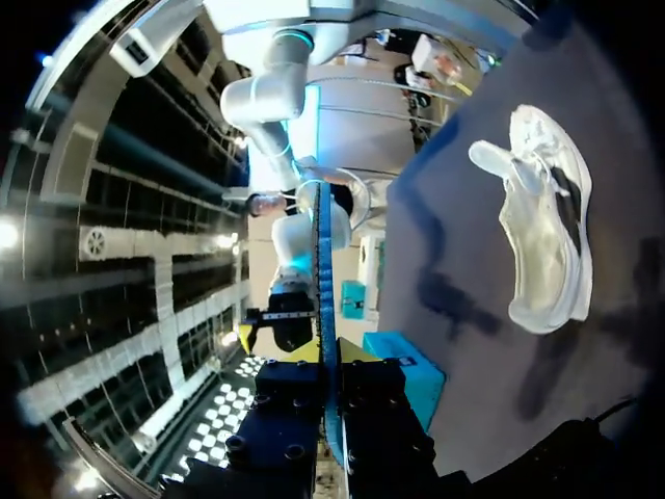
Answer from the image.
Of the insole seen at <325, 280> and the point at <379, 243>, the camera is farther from the point at <379, 243>.
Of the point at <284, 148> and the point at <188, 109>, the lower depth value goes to the point at <284, 148>.
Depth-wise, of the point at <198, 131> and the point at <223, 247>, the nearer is the point at <198, 131>.
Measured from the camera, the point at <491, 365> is 27.1 centimetres away.
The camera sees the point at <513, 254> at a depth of 26.6 centimetres.
